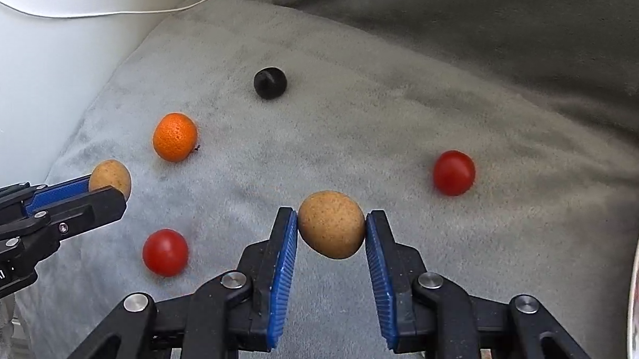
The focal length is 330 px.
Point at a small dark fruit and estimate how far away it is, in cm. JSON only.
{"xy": [271, 83], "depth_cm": 22.9}
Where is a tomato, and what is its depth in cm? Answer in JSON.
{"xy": [166, 247], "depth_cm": 18.0}
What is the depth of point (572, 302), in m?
0.126
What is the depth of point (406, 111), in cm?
20.7
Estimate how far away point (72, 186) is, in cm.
14.4
